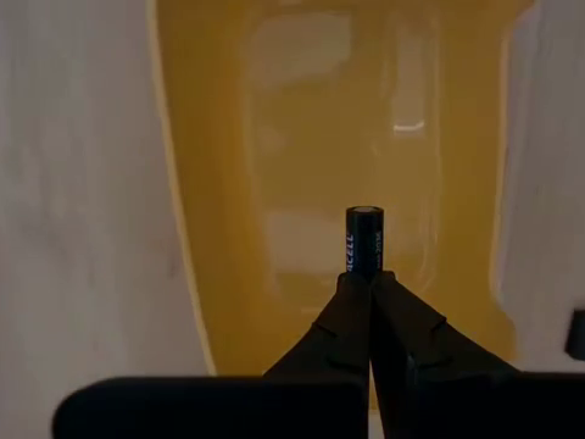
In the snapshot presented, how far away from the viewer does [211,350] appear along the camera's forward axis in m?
0.196

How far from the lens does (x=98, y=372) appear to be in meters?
0.201

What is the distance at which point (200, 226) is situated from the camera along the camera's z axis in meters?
0.178

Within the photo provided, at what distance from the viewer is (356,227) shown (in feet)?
0.339

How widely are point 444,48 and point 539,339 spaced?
0.150 metres

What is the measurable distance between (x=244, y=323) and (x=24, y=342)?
0.105 meters

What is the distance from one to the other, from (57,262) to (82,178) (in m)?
0.042

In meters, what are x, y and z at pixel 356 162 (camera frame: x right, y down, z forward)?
(0.028, -0.024, 0.167)

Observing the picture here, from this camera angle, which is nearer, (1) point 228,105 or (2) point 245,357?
(1) point 228,105

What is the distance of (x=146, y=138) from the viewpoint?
169 millimetres

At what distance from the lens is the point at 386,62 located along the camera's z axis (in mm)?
157

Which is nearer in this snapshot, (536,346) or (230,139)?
(230,139)

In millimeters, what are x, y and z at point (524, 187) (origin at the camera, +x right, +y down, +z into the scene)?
(105, -15, 170)

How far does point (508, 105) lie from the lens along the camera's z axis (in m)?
0.161

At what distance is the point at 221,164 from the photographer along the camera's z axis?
17.0cm

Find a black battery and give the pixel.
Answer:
[365,239]

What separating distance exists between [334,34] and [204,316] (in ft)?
0.451

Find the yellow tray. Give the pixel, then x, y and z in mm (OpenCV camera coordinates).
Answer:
(333, 134), at (17, -35, 165)
